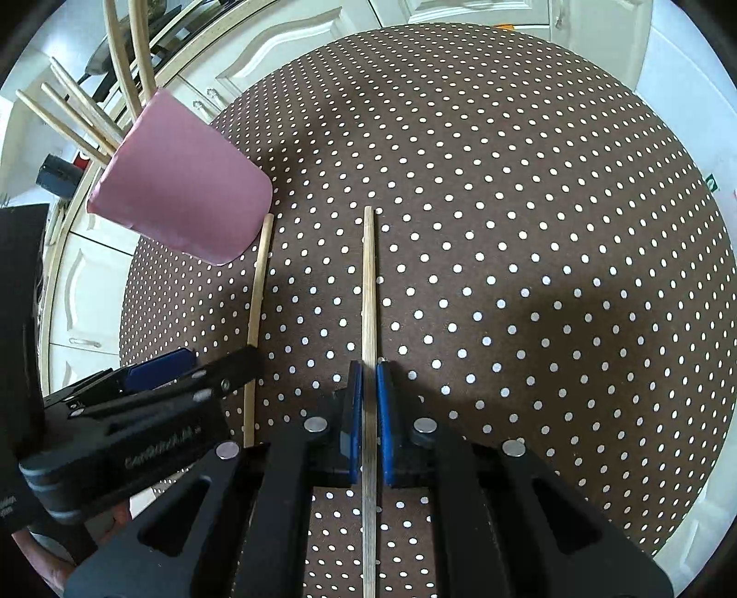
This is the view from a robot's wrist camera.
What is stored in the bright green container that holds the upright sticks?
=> The container is pink rather than green, and it holds thin wooden sticks.
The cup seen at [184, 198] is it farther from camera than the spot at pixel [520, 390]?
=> yes
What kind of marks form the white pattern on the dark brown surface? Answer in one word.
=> Dots
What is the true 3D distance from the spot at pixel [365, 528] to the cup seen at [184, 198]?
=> about 179mm
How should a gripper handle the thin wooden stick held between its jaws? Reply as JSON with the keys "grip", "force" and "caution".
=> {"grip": "pinch it from both sides", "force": "gentle", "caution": "avoid bending it, as thin wood can snap"}
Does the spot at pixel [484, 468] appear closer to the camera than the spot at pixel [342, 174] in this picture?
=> yes
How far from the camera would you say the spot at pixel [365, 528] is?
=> about 92mm
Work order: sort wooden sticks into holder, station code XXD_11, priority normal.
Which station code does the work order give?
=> Station code XXD_11
